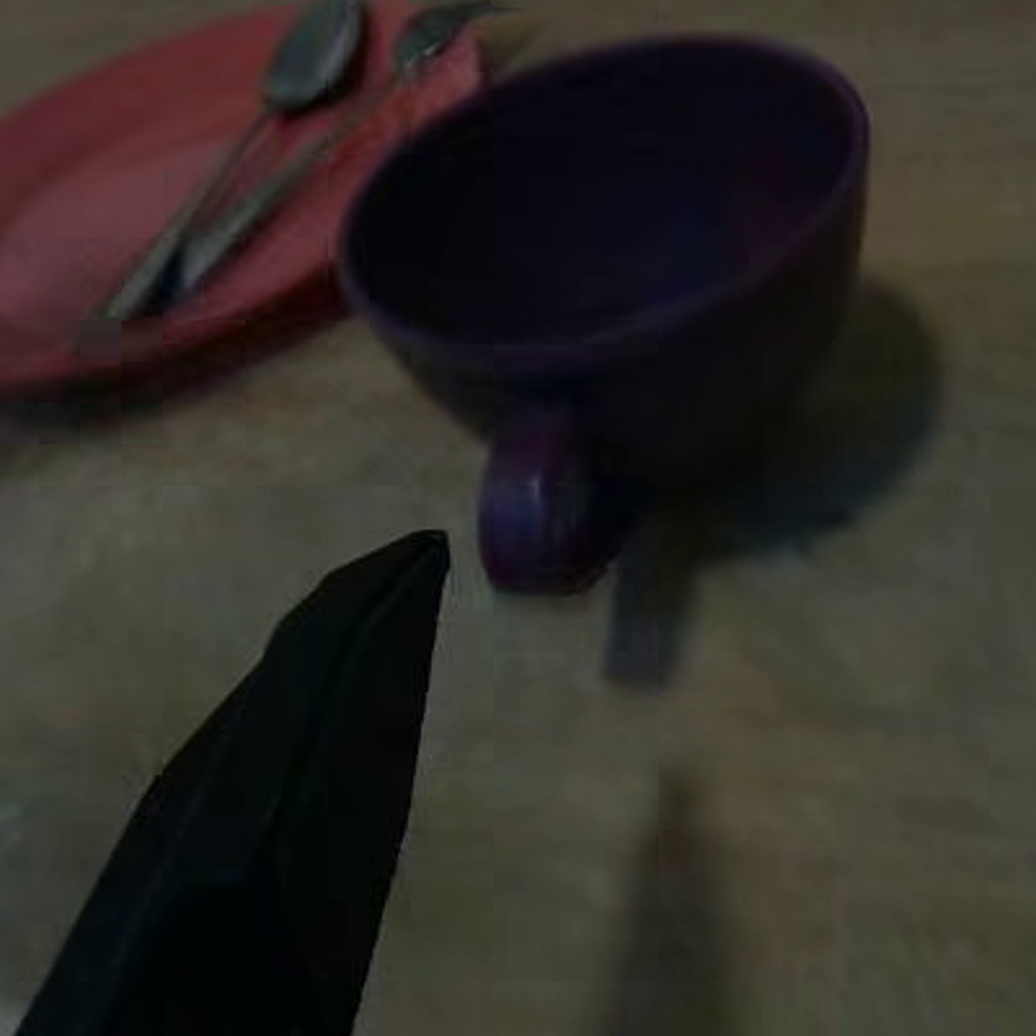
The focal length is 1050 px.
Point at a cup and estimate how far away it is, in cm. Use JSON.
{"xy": [701, 238], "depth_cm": 23.0}
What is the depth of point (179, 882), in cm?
6.3
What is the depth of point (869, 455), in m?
0.206
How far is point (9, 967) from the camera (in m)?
0.174
